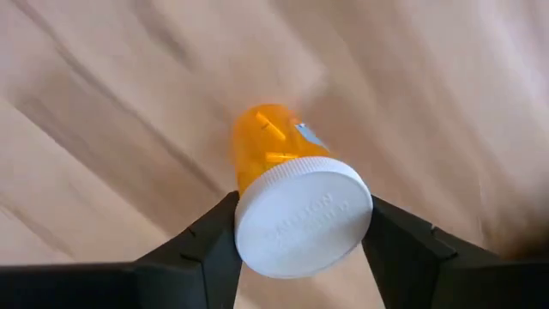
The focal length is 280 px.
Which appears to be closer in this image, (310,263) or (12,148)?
(310,263)

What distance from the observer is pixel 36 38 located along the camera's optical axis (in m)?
0.135

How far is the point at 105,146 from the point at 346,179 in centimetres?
13.3

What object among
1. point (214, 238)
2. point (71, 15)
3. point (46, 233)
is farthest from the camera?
point (46, 233)

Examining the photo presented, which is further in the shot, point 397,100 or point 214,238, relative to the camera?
point 397,100

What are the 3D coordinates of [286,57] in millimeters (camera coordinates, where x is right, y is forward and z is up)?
(3, 148, 52)

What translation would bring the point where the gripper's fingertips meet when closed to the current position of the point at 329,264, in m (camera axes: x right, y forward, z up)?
(0.007, -0.010, -0.020)

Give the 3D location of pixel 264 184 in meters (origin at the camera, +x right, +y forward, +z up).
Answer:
(-0.005, 0.081, -0.008)

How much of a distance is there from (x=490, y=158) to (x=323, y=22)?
0.437ft

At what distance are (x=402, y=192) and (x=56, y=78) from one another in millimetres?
202

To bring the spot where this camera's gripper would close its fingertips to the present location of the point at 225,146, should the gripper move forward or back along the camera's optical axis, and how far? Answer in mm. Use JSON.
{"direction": "forward", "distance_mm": 47}

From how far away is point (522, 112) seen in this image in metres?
0.168

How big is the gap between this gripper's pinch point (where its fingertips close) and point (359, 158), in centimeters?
6.9

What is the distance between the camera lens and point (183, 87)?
5.77 inches

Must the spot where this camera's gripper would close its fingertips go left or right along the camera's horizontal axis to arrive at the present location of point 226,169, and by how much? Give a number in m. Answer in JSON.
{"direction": "left", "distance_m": 0.042}

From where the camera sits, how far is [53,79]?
0.458 feet

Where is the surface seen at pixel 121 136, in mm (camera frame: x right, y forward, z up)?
(-86, 149, 10)

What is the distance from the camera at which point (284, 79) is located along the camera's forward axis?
15.0 centimetres

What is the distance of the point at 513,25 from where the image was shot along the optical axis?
6.11 inches

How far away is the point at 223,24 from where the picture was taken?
0.141 metres

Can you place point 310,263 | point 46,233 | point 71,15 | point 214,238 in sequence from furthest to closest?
point 46,233 → point 71,15 → point 310,263 → point 214,238

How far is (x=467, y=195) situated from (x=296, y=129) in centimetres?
13.5

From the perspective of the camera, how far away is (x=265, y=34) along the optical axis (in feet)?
0.473

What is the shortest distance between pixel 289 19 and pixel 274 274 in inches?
4.77

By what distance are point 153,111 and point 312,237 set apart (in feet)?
0.357

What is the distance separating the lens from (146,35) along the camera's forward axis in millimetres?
139
